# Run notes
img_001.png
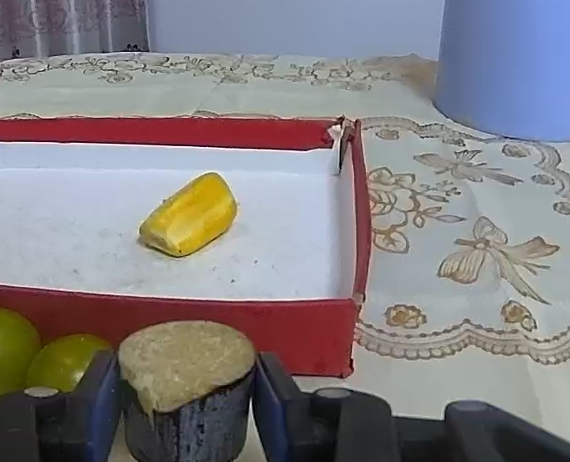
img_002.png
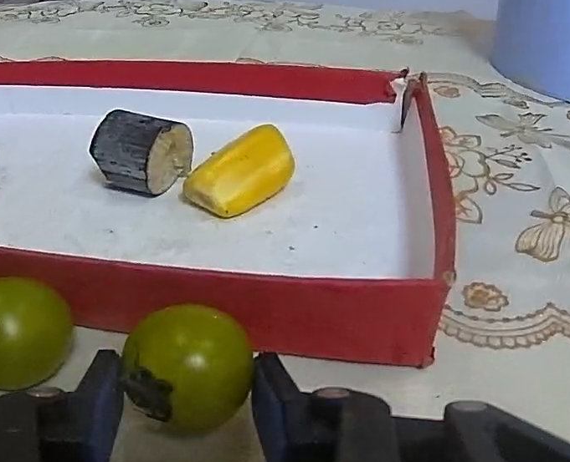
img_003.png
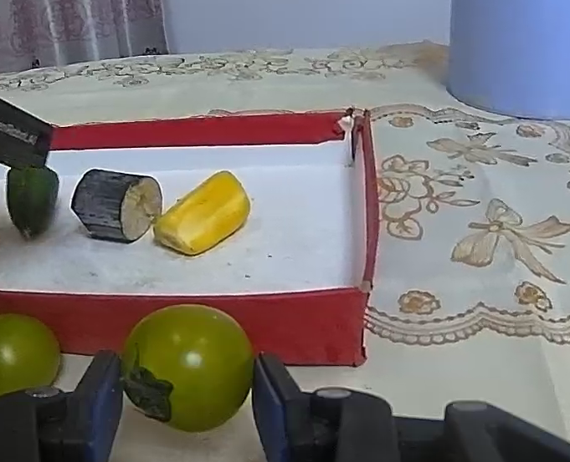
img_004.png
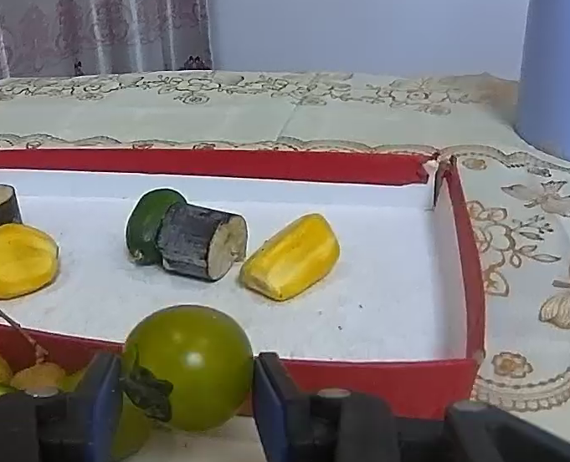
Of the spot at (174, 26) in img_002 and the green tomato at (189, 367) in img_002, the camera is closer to the green tomato at (189, 367) in img_002.
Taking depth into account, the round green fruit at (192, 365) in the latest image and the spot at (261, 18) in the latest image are 53.6 inches apart.
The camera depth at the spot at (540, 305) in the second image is 9.1 inches.
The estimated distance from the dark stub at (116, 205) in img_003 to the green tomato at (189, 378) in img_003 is 7.6 inches.
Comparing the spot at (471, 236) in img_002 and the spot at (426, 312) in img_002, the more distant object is the spot at (471, 236) in img_002.
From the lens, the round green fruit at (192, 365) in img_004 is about 5.3 inches away.
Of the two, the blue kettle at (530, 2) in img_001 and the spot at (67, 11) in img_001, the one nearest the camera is the blue kettle at (530, 2) in img_001.
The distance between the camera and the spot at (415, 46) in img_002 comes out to 20.9 inches.
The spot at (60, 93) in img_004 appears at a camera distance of 26.9 inches.
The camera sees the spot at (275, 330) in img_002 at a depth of 7.7 inches.
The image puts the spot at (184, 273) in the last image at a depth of 12.4 inches.
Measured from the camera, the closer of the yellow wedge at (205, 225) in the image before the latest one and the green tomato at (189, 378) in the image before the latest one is the green tomato.
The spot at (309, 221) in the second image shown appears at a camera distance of 10.7 inches.
